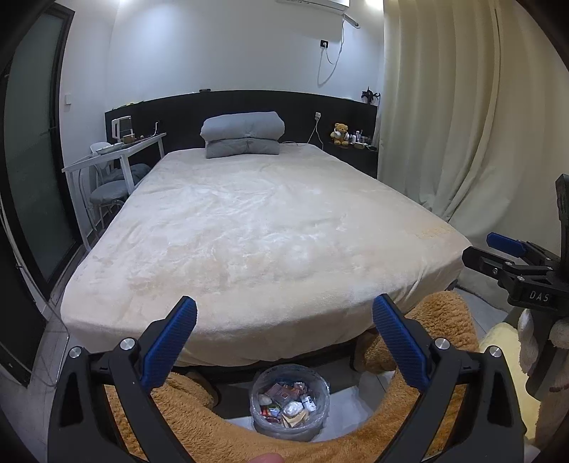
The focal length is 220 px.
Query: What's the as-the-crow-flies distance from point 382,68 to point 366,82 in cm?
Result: 30 cm
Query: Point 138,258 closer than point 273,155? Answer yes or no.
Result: Yes
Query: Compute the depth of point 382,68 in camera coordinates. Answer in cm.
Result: 188 cm
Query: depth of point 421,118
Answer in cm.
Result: 144 cm
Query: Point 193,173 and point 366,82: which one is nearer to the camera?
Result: Point 193,173
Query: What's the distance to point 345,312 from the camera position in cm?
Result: 51 cm
